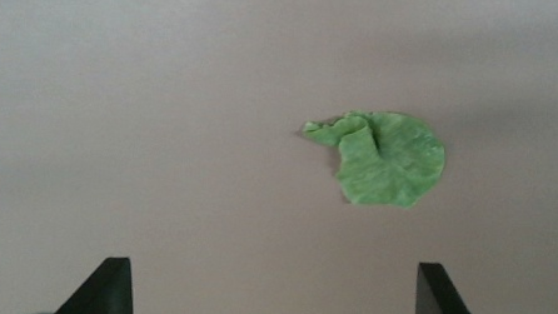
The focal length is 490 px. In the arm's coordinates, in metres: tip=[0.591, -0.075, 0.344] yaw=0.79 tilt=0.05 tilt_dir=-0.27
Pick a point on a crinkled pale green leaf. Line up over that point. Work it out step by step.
Crinkled pale green leaf: pixel (392, 154)
Spot straight below the gripper: (287, 118)
Error right in the image: about 0.111 m
Error up in the image: about -0.042 m
Image right, in the arm's axes = (cos(yaw), sin(yaw)) = (cos(0.79), sin(0.79)) = (0.704, 0.710)
Image up, in the arm's axes = (-sin(yaw), cos(yaw)) = (-0.710, 0.704)
Move = error right * image right + error up * image up = 0.111 * (0.704, 0.710) + (-0.042) * (-0.710, 0.704) = (0.108, 0.049) m
Goal = tip + move = (0.591, -0.075) + (0.108, 0.049) = (0.699, -0.026) m
Length of the move = sqrt(0.108^2 + 0.049^2) = 0.119 m
Lined up before the move (within 0.02 m)? 0.119 >= 0.02, so no
